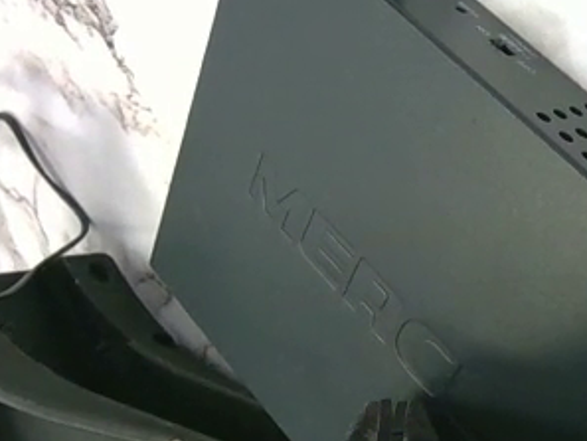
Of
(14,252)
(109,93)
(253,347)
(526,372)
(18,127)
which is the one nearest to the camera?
(526,372)

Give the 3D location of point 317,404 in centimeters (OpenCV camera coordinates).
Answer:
(0.5, 4.0, 16.9)

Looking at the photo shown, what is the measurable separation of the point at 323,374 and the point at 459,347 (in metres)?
0.041

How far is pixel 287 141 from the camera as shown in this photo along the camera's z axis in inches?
6.24

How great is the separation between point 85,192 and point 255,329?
0.130m

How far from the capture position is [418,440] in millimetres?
114

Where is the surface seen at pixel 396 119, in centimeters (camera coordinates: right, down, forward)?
(1.8, -1.7, 13.5)

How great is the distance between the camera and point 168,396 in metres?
0.228

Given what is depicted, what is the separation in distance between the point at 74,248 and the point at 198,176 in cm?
13.7

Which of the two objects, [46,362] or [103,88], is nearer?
[46,362]

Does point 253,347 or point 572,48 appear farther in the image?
point 253,347

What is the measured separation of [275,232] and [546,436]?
0.072m

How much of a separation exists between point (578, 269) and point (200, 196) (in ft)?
0.323

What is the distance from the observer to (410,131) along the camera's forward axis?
133mm

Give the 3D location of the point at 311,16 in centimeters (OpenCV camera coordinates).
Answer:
(0.4, -3.6, 14.6)

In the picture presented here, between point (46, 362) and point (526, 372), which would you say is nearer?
point (526, 372)

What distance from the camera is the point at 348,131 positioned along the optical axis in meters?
0.144

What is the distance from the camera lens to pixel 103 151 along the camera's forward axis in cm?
27.2

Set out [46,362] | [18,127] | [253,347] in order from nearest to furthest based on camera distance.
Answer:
1. [253,347]
2. [46,362]
3. [18,127]

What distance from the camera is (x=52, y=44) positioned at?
0.283m

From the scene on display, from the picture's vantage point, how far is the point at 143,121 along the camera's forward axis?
0.249 metres

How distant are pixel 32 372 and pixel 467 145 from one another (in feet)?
0.437

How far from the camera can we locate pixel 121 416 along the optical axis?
19.5cm
